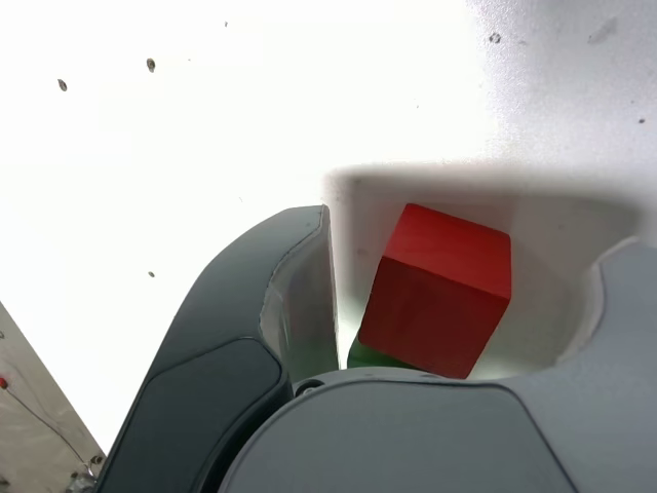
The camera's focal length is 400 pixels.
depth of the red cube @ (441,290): 11.8 cm
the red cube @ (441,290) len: 5.5 cm
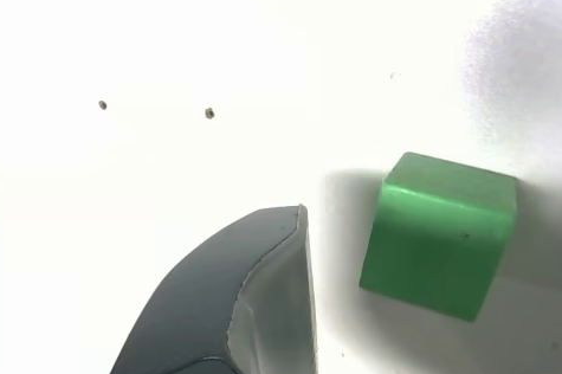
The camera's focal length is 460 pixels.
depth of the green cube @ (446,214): 13.8 cm
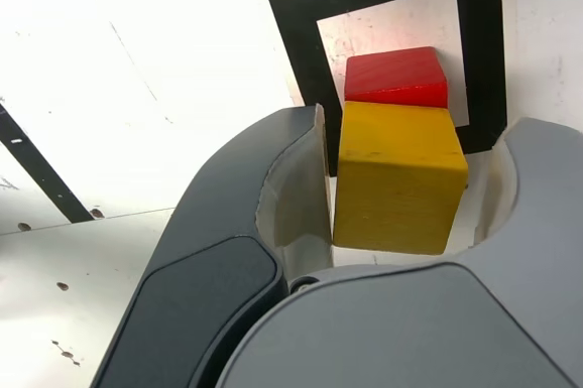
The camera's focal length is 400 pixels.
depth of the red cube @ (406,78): 15.6 cm
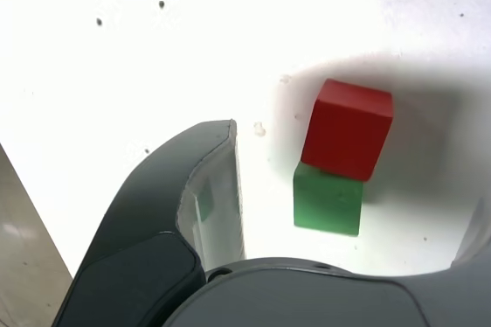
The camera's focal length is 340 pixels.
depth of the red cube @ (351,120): 17.8 cm
